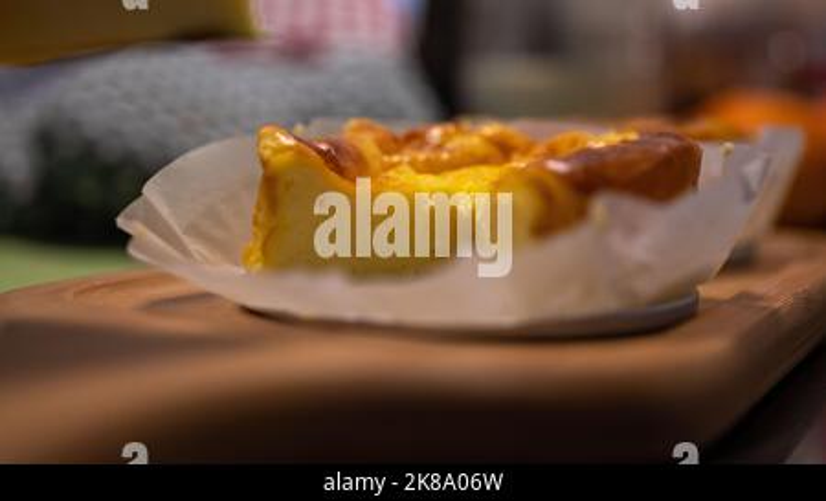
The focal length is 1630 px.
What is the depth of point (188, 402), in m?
0.505
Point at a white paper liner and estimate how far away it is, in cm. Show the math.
Pixel: (454, 292)
Edge pixels: (129, 248), (724, 254)
Apparent span = √((724 - 129)² + (254 - 248)²) = 595 px
True span ≈ 20.0 cm
Depth = focal length × true span / apparent span = 1630 × 20.0 / 595 = 54.8 cm
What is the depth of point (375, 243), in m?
0.584
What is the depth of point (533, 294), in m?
0.526
